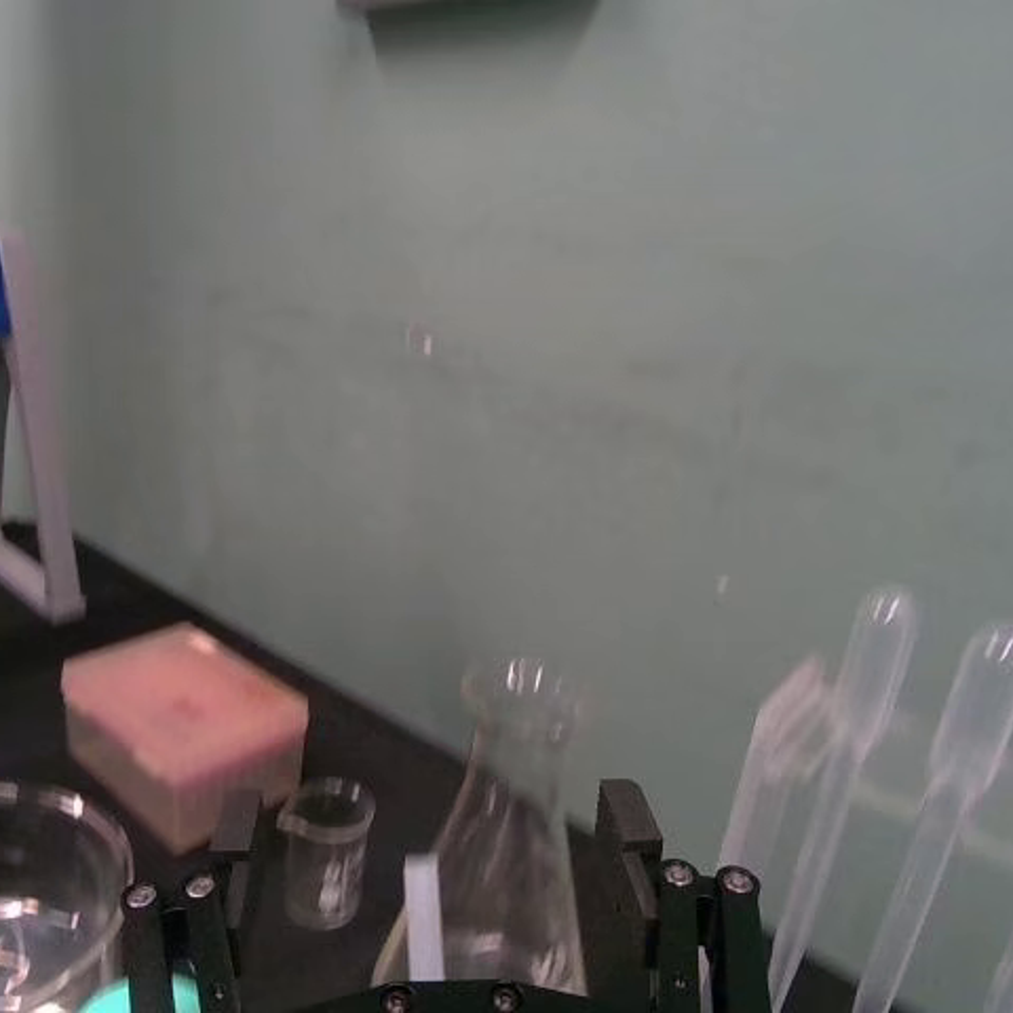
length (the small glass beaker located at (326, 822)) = 0.065 m
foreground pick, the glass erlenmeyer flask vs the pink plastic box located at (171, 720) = the glass erlenmeyer flask
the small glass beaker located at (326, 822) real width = 0.034 m
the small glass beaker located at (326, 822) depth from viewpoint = 0.384 m
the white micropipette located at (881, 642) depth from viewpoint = 0.198 m
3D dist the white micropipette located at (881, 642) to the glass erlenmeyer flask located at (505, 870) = 0.149 m
